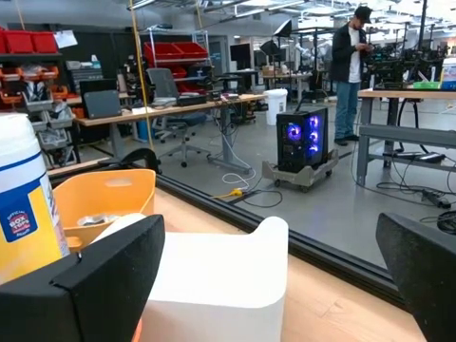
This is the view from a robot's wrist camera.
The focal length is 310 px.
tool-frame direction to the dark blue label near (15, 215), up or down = down
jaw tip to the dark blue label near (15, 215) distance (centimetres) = 14.4
